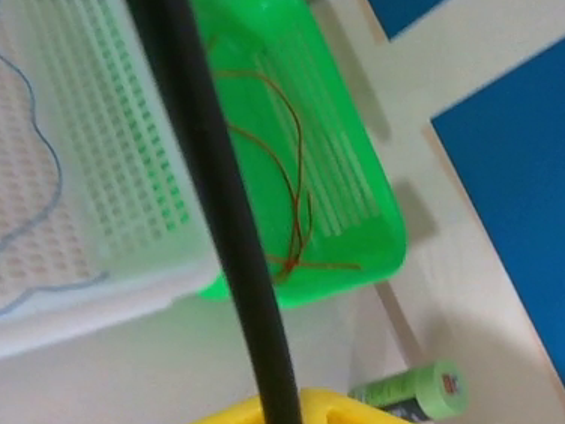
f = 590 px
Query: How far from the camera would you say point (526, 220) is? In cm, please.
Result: The camera is 65.8 centimetres from point (526, 220).
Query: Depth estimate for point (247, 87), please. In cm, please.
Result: Estimated at 67.9 centimetres.
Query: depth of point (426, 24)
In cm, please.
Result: I'd say 69.8 centimetres.
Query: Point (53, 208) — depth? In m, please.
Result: Estimated at 0.447 metres.
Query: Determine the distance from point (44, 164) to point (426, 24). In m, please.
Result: My estimate is 0.469 metres.
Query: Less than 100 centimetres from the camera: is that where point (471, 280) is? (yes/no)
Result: Yes
